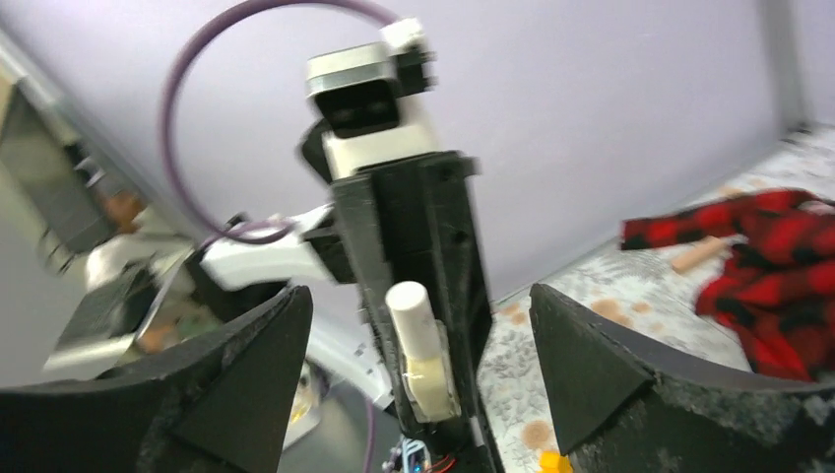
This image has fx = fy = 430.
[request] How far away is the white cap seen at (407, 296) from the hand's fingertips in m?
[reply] 0.016
